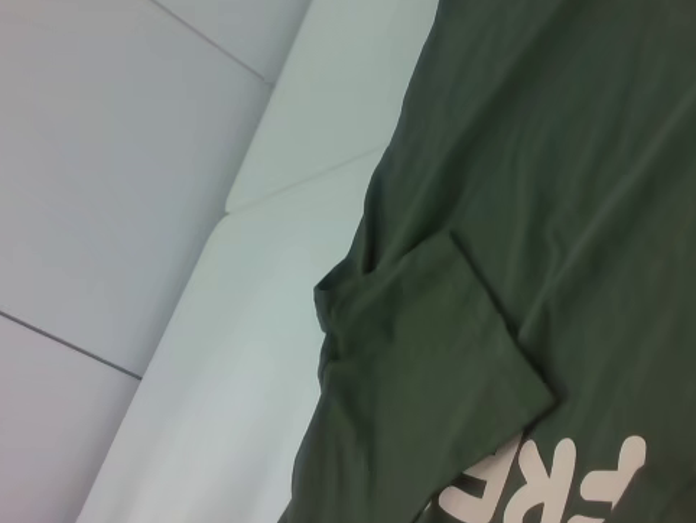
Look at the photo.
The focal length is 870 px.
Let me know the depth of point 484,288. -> 48.8 centimeters.
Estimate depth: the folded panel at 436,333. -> 50.2 centimeters.
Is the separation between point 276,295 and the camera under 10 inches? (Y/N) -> N.
